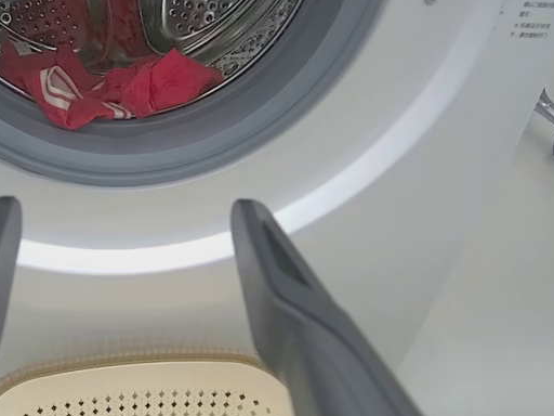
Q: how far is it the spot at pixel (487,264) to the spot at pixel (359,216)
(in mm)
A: 503 millimeters.
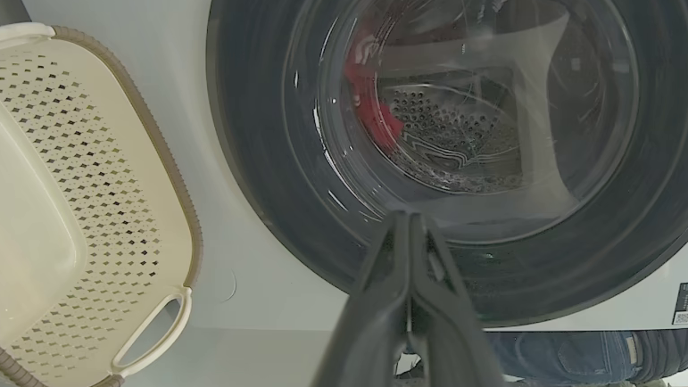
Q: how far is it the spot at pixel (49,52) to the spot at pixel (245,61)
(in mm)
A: 156 millimeters.
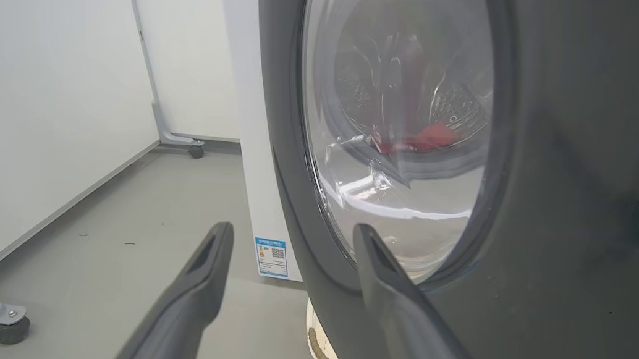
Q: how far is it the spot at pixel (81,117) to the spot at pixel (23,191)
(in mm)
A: 279 millimeters.
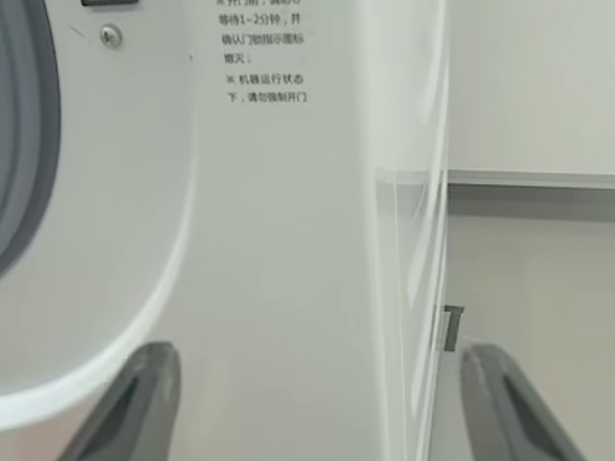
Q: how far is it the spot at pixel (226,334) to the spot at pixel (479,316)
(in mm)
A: 564 millimeters.
